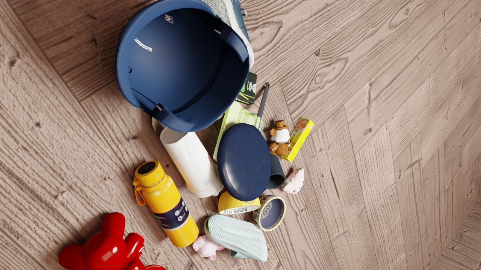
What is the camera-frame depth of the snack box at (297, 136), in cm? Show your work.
Edges: (308, 119), (284, 159)
Real span across the line of sight ≈ 15.0 cm
Apparent span = √((308 − 284)² + (159 − 119)²) = 47 px
Focal length ≈ 340 px
Distance = focal length × real span / apparent span = 340 × 15.0 / 47 = 108.5 cm
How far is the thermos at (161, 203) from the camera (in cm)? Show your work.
Edges: (140, 164), (184, 246)
Real span across the line of sight ≈ 22.5 cm
Apparent span = √((184 − 140)² + (246 − 164)²) = 93 px
Distance = focal length × real span / apparent span = 340 × 22.5 / 93 = 82.3 cm
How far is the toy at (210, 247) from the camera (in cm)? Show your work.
Edges: (193, 243), (215, 257)
Real span across the line of sight ≈ 7.7 cm
Apparent span = √((215 − 193)² + (257 − 243)²) = 26 px
Distance = focal length × real span / apparent span = 340 × 7.7 / 26 = 100.7 cm
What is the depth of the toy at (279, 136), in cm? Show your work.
Edges: (281, 120), (279, 156)
Real span across the line of sight ≈ 11.0 cm
Apparent span = √((281 − 279)² + (156 − 120)²) = 36 px
Distance = focal length × real span / apparent span = 340 × 11.0 / 36 = 103.9 cm
